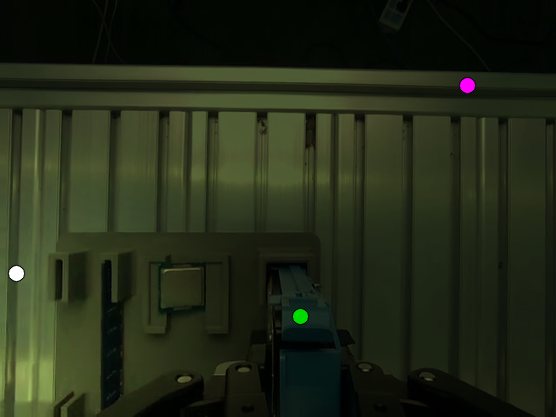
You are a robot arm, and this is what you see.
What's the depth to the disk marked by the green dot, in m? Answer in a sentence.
By my estimate, the disk marked by the green dot is 0.128m from the camera.
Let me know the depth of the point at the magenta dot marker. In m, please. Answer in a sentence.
The image puts the point at the magenta dot marker at a depth of 0.281m.
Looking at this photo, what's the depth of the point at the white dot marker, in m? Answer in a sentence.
The point at the white dot marker is at a depth of 0.278m.
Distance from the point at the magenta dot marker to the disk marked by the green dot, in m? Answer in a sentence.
The estimated distance from the point at the magenta dot marker to the disk marked by the green dot is 0.257m.
